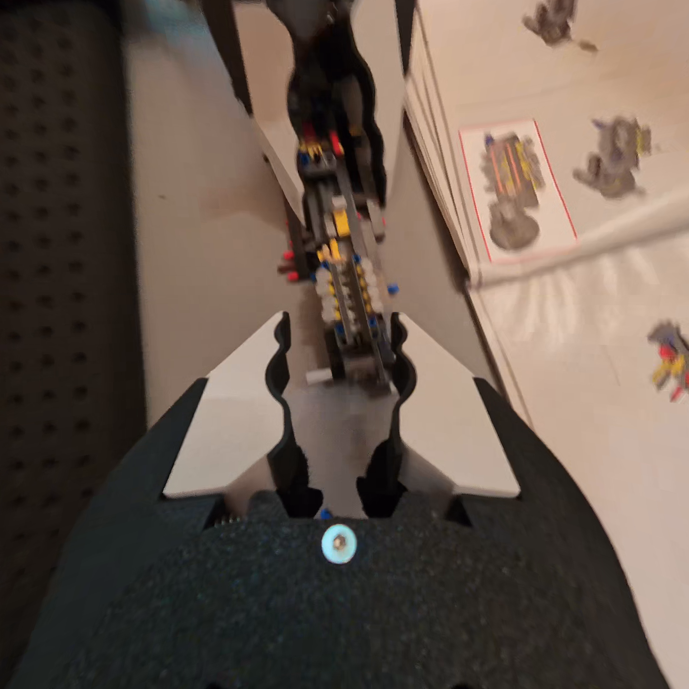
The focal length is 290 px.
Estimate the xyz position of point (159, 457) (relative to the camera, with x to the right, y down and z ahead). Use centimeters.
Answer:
(-4.4, 2.7, 6.8)

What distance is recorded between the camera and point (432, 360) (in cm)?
10.0

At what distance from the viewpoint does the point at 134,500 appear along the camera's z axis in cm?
6.0

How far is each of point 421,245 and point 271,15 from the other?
0.456ft

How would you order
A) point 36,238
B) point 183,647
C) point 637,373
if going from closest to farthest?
point 183,647 < point 637,373 < point 36,238

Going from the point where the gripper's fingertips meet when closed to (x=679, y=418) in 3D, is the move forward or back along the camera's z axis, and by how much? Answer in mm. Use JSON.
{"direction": "forward", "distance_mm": 24}

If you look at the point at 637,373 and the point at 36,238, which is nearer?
the point at 637,373

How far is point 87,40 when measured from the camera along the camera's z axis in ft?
0.70

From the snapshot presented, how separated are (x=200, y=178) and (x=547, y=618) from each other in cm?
28.0

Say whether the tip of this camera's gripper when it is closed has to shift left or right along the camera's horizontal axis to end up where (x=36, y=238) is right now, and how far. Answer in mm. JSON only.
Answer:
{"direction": "left", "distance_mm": 214}

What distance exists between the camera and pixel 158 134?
0.23 meters

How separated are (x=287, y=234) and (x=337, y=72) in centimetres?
10.8

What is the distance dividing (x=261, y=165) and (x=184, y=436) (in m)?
0.21

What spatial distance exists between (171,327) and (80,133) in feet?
0.50

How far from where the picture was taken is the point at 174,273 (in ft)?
0.70

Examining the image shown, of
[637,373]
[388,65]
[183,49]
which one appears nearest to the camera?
[388,65]

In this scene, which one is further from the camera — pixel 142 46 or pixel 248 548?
pixel 142 46

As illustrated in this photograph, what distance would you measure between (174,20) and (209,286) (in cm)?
22.4

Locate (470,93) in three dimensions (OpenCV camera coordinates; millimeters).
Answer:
(89, -177, 203)

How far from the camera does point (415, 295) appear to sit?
199 millimetres

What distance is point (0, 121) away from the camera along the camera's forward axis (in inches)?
8.33

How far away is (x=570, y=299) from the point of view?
0.19 m

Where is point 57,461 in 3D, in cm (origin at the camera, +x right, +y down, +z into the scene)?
(-18.3, 7.5, 18.5)

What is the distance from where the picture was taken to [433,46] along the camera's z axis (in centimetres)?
21.0

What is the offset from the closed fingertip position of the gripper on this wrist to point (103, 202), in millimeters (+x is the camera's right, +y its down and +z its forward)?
(-170, -85, 53)

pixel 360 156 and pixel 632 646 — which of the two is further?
pixel 360 156

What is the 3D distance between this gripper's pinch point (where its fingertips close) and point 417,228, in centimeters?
9.9
